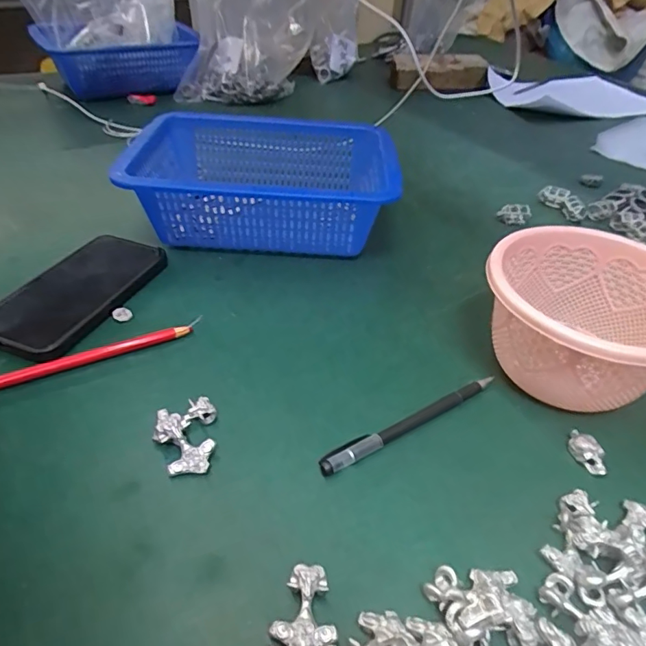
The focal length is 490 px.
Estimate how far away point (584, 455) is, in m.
0.319
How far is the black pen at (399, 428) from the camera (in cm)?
33.8
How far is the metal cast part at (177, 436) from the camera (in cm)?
31.3
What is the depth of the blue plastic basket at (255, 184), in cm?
51.2
